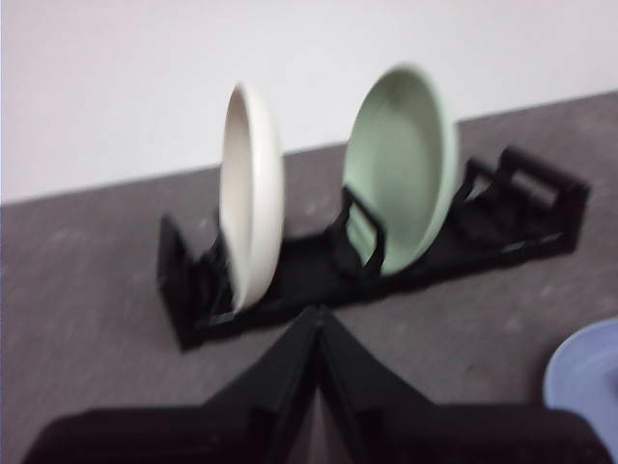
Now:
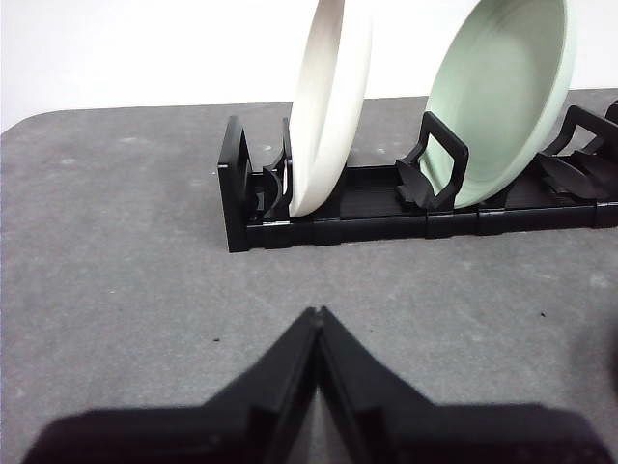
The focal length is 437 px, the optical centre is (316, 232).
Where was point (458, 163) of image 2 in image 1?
[379, 236]
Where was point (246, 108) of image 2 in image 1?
[176, 178]
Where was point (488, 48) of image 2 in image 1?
[390, 123]
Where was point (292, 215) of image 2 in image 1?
[237, 309]
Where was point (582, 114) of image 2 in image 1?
[479, 166]
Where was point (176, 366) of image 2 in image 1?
out of view
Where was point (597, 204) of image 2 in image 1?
[500, 251]
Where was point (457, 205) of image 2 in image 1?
[385, 272]
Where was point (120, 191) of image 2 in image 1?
[61, 299]
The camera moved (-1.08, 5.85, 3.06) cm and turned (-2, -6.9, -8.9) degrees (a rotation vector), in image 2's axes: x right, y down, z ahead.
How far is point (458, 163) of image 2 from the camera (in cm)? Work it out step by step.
Match in image 1: (379, 236)
Lens distortion: small
Without the rotation = (379, 236) rotated by (2, 6.9, 8.9) degrees = (433, 235)
Shift in y = 235 - 163 = 72 px
Pixels from centre = 235 - 232 = 3 px
Depth = (focal length * move down - pixels from centre * move ahead) / shift = (437 * 5.85 - 3 * 3.06) / 72 = (2556.45 - 9.18) / 72 = 2547.27 / 72 = 35.4 cm
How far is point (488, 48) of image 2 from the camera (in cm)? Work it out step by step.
Match in image 1: (390, 123)
Lens distortion: small
Without the rotation = (390, 123) rotated by (2, 6.9, 8.9) degrees = (464, 121)
Shift in y = 121 - 48 = 73 px
Pixels from centre = 121 - 232 = -111 px
Depth = (focal length * move down - pixels from centre * move ahead) / shift = (437 * 5.85 - (-111) * 3.06) / 73 = (2556.45 - (-339.66)) / 73 = 2896.11 / 73 = 39.7 cm
